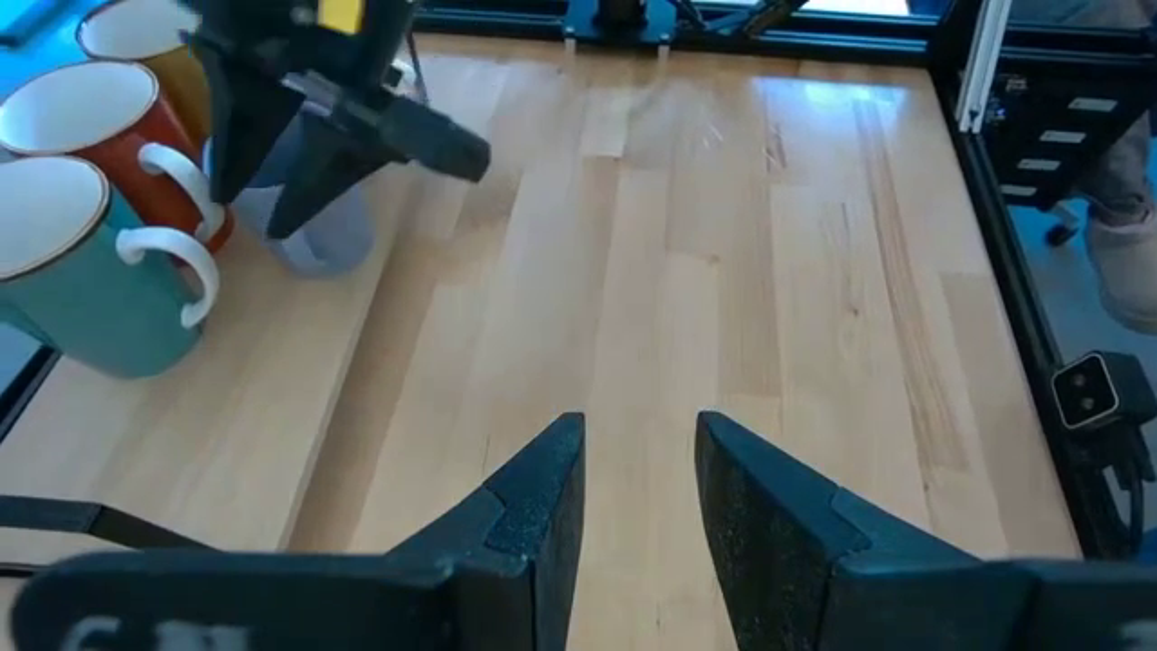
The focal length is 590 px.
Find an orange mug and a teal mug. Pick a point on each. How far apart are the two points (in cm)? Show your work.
Orange mug: pixel (91, 111), depth ≈ 36.7 cm
Teal mug: pixel (98, 297), depth ≈ 32.7 cm
Difference in the image plane ≈ 12.6 cm
Depth difference = 36.7 - 32.7 = 4.0 cm
Total distance = sqrt(difference in the image plane^2 + depth difference^2) = sqrt(12.6^2 + 4.0^2) = 13.2 cm
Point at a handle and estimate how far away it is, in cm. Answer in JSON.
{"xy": [163, 161], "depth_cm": 36.5}
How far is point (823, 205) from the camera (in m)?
0.550
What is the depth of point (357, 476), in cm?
40.5
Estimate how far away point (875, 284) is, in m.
0.498
